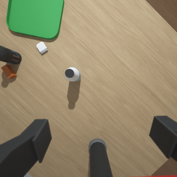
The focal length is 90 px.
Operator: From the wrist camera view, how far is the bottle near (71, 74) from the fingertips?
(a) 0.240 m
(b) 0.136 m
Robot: a
